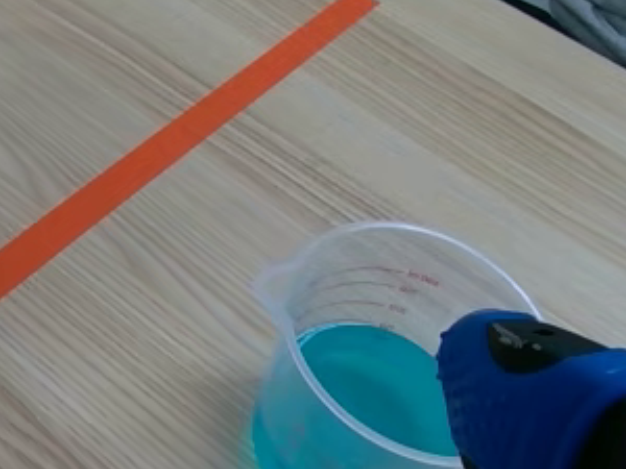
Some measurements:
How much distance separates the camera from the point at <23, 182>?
Its depth is about 0.382m.
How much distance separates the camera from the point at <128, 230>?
Its depth is about 0.379m.
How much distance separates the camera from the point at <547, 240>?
Its depth is about 0.437m.
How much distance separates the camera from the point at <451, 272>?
Its depth is about 0.306m.
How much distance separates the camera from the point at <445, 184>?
Its depth is about 0.446m.
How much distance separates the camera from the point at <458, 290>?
Its depth is about 0.308m.
